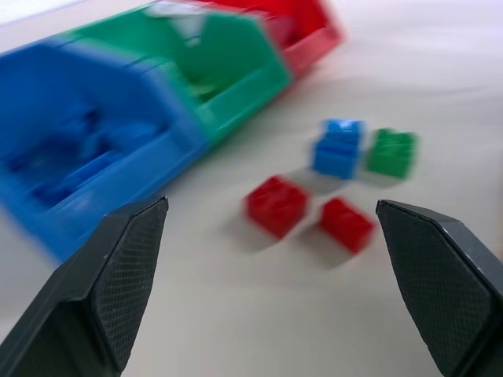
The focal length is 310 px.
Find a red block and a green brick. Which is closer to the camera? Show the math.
Red block: at (277, 206), depth ≈ 20.8 cm
Green brick: at (391, 156), depth ≈ 23.6 cm
Compare the depths: 20.8 < 23.6
Closer to the camera: red block
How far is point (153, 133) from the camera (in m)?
0.247
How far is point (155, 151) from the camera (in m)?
0.216
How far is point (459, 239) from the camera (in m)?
0.070
